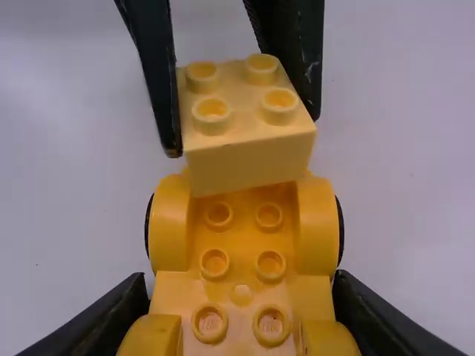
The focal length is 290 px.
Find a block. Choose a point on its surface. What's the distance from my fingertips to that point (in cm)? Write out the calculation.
Where the fingertips would meet: pixel (240, 288), depth ≈ 9.5 cm
Block: pixel (249, 130), depth ≈ 7.1 cm
Forward = object depth - fingertip depth = 7.1 - 9.5 = -2.4 cm
Right of the fingertips ≈ 0.2 cm
Down from the fingertips ≈ -4.7 cm
Total distance = √(forward² + right² + down²) = √((-2.4)² + 0.2² + (-4.7)²) = 5.3 cm
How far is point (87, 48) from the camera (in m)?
0.207
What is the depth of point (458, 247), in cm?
11.1
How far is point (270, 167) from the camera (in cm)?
7.7
